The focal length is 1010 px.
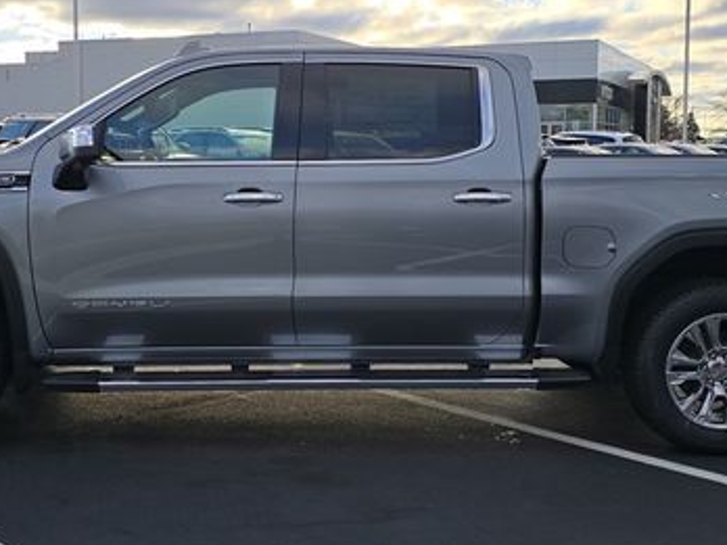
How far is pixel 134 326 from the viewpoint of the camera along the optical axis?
5.10 m

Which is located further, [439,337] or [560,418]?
[560,418]

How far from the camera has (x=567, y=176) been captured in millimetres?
5129

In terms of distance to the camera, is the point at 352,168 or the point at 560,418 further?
the point at 560,418

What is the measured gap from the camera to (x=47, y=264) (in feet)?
16.4

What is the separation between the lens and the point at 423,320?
514 centimetres

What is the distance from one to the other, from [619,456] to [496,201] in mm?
1525

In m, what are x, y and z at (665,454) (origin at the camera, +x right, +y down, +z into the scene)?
(1.59, 0.95, 5.47)

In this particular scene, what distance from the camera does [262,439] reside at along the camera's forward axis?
5.61m

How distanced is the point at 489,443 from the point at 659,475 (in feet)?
3.01

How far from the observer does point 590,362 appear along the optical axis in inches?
208

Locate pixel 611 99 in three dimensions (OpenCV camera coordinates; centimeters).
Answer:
(1691, -1189, 6903)

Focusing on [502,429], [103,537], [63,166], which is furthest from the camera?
[502,429]

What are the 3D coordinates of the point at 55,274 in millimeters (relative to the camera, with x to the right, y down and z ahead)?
(-1549, 10, 5020)

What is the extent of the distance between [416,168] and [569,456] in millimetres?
1727

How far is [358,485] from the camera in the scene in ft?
16.0

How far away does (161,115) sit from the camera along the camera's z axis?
5162 mm

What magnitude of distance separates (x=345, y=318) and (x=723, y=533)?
197 cm

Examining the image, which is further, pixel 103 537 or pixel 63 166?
pixel 63 166

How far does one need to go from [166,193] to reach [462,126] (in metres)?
1.57

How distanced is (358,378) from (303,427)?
88cm

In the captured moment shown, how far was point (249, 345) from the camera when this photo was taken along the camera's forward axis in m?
5.18

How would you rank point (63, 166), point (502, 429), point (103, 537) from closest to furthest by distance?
point (103, 537)
point (63, 166)
point (502, 429)
